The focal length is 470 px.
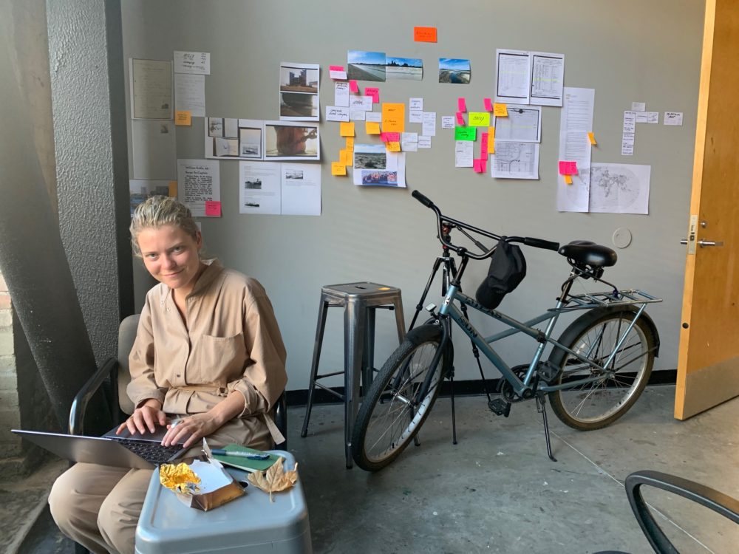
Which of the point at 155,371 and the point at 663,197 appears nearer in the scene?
the point at 155,371

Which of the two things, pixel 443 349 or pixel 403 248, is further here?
pixel 403 248

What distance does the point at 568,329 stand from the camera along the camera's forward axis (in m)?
2.48

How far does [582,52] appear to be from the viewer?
2879mm

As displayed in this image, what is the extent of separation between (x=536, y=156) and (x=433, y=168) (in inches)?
26.3

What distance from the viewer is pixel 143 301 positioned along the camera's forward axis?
8.37 feet

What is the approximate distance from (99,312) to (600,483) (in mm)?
2305

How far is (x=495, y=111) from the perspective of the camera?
2793 mm

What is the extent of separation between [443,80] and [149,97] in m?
1.59

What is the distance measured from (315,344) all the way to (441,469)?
0.84 meters

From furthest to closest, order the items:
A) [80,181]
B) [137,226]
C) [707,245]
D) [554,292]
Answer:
[554,292] → [707,245] → [80,181] → [137,226]

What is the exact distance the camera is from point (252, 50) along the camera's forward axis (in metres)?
2.50

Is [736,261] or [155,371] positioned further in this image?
[736,261]

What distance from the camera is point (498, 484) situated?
80.7 inches

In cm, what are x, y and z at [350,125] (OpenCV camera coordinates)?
(-10, -84, 264)

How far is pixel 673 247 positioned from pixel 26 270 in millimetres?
3535

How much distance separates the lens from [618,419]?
272 cm

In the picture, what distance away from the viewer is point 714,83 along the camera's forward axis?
8.11ft

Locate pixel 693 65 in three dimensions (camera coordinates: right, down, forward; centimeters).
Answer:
(207, -135, 303)

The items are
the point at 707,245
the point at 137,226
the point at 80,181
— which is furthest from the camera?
the point at 707,245

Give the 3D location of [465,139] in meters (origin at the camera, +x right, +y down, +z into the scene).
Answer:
(0.57, -0.81, 2.79)

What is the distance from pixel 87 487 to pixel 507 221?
2.48m

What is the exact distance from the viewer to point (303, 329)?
2.77 meters
